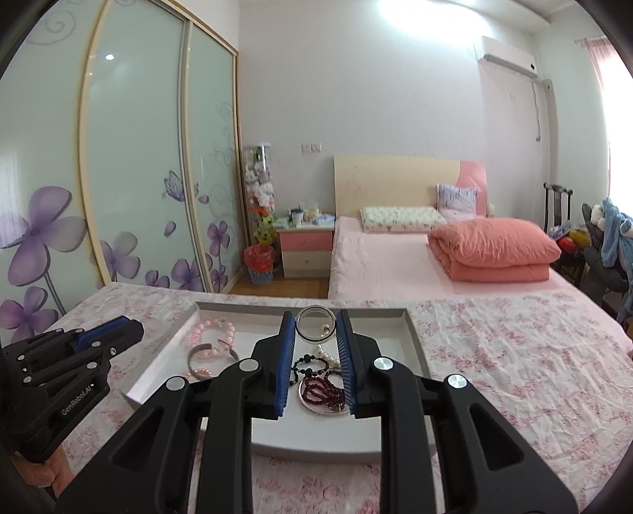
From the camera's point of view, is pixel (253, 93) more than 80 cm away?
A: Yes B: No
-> A
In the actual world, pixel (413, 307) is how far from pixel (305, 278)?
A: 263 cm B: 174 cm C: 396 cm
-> B
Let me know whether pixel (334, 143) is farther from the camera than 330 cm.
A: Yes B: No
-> B
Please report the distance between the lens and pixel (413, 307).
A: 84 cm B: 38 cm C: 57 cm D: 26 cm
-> B
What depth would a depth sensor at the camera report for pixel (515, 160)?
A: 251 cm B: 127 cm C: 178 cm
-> C
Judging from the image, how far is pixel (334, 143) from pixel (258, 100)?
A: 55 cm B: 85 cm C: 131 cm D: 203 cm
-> B
